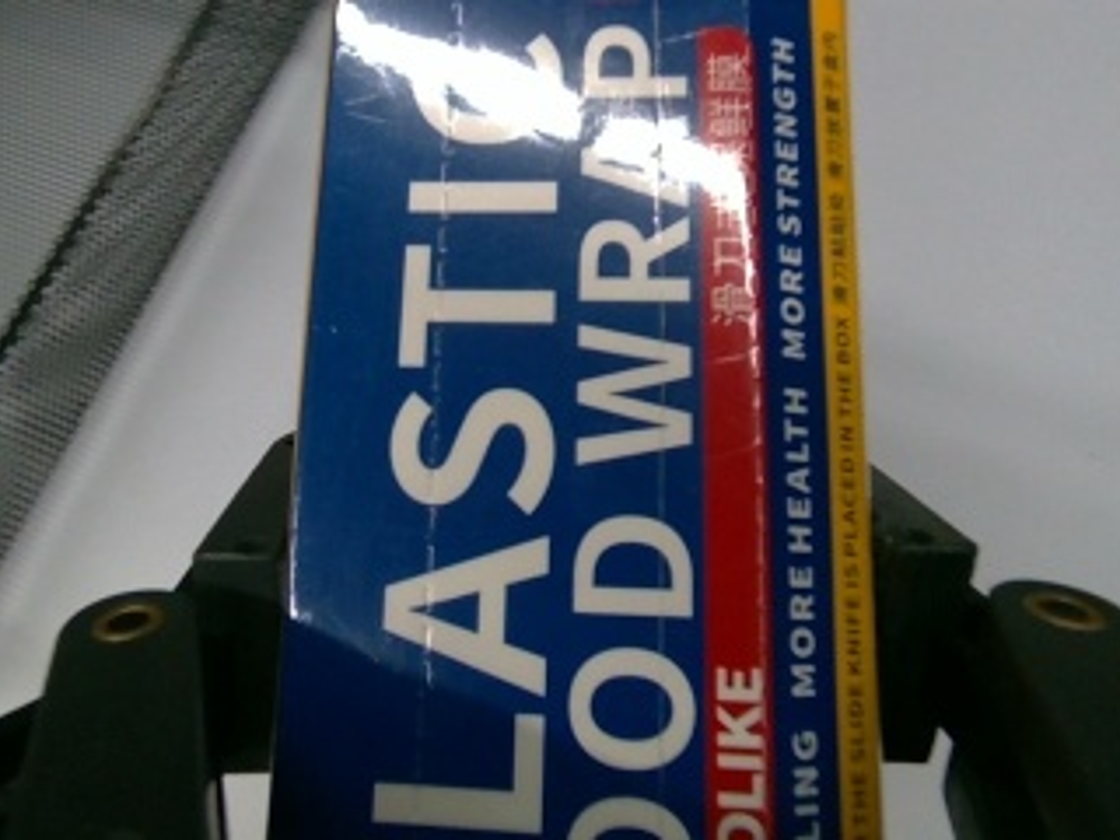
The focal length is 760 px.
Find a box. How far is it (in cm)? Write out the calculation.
Position in the image: (568, 435)
Endpoints: (299, 420), (859, 420)
Apparent span = 859 - 299 = 560 px
Actual span ≈ 5.2 cm
Depth = focal length * actual span / apparent span = 760 * 5.2 / 560 = 7.1 cm
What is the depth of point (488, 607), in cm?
6.8
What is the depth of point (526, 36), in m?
0.077
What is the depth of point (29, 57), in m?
0.314
